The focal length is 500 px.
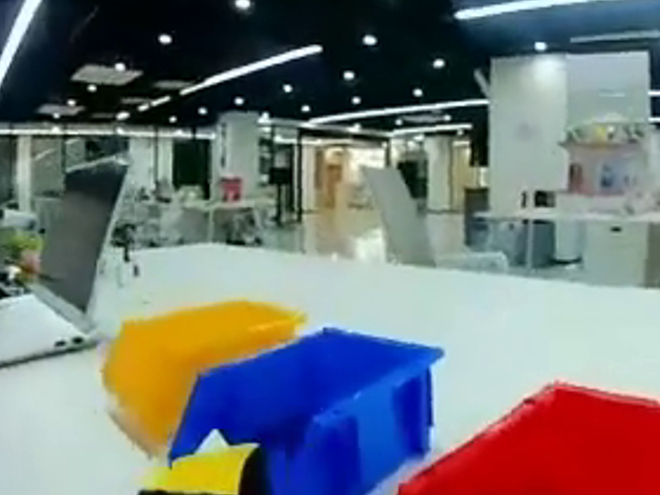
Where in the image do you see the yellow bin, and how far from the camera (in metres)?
[192,352], 0.384 metres

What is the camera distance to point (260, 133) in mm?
5434

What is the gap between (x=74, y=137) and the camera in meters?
5.540

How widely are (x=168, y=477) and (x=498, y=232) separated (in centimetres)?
425.7

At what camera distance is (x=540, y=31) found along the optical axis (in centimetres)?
411.0

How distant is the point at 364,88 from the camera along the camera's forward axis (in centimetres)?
512.2

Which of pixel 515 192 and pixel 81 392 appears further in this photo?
pixel 515 192

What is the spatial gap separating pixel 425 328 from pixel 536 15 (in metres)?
4.138

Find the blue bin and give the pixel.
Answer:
(309, 411)

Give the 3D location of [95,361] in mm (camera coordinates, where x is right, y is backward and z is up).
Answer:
(-304, -565, -139)

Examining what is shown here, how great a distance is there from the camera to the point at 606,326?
0.601 metres

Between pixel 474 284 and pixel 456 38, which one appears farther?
pixel 456 38

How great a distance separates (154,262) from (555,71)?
4.314m

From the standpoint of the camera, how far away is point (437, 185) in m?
4.843

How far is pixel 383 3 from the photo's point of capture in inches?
150.66

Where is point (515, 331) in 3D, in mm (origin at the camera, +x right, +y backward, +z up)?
(246, -632, -116)

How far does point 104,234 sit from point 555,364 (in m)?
0.591

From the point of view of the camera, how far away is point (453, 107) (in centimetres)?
483.3

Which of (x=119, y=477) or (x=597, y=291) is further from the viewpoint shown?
(x=597, y=291)
